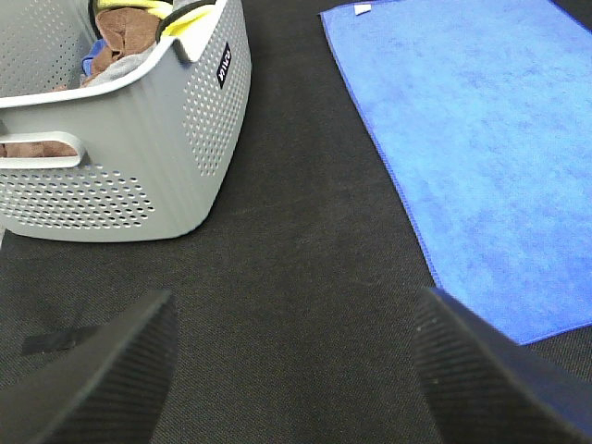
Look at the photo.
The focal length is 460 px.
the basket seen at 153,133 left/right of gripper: left
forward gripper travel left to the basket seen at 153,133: 26.1 cm
